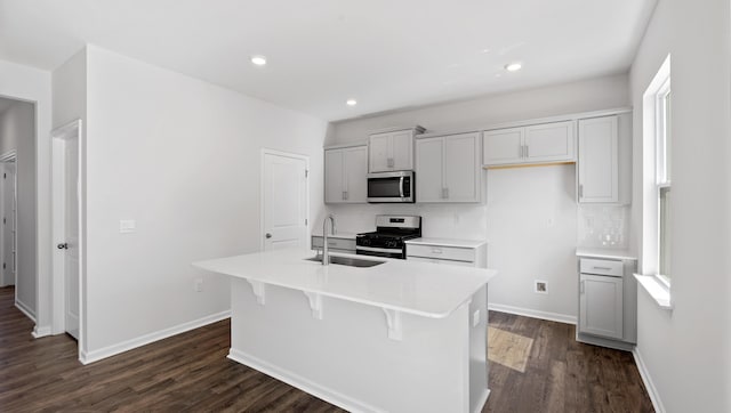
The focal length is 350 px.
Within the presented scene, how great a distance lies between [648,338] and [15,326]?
599 cm

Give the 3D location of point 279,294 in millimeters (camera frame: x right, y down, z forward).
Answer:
(-657, 674, 2645)

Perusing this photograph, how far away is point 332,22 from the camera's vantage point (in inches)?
100

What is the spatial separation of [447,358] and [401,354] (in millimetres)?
286

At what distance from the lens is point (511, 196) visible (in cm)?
417

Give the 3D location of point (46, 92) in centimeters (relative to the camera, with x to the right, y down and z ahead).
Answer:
(-323, -115, 351)

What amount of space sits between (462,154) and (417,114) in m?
1.06

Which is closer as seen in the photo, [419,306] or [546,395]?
[419,306]

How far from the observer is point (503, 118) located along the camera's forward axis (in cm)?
421

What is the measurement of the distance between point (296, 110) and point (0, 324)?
4192 mm

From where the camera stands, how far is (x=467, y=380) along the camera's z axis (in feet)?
6.31

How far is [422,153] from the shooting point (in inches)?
176

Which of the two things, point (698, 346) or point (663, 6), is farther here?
point (663, 6)

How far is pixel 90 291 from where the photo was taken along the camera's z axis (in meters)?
2.95

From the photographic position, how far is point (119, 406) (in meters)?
2.29

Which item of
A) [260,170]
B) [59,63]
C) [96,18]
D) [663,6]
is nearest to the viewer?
[663,6]

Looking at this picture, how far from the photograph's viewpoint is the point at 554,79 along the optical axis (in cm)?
370

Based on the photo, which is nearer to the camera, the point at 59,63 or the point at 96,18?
the point at 96,18

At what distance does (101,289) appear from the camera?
9.87 ft

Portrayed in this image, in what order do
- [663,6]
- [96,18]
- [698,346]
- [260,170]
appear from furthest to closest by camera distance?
[260,170], [96,18], [663,6], [698,346]

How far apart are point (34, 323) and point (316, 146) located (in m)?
3.96

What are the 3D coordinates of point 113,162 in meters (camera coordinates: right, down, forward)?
(-2.24, -0.39, 3.09)

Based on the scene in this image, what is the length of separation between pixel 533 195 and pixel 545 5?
2239 millimetres
